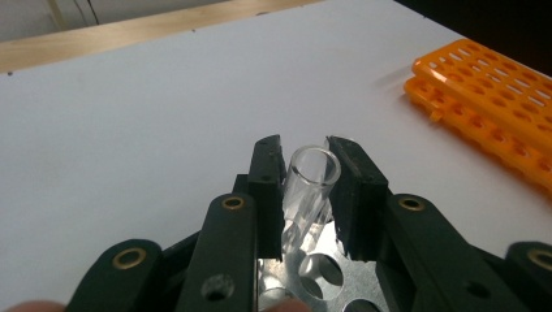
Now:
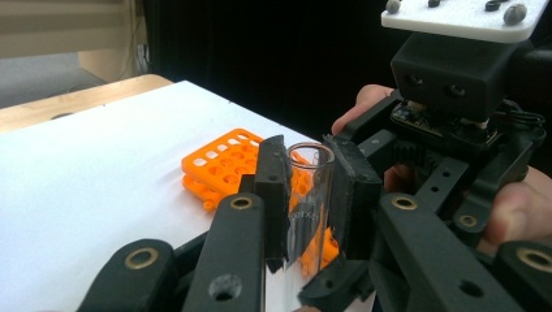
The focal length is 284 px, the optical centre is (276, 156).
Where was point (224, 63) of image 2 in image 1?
out of view
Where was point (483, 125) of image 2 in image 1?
out of view
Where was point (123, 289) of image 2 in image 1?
on the gripper
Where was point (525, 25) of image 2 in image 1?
out of view
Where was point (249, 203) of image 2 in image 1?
on the gripper
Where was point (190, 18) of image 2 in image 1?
out of view
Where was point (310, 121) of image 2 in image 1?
hidden
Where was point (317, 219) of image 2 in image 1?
moved
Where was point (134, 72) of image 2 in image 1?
out of view
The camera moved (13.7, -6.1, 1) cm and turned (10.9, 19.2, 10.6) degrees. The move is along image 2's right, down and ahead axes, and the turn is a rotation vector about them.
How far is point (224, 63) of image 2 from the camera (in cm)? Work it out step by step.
In image 1: out of view, so can't triangulate
Estimated depth: about 134.8 cm
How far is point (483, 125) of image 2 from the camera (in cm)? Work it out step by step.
In image 1: out of view, so can't triangulate
Estimated depth: about 12.8 cm
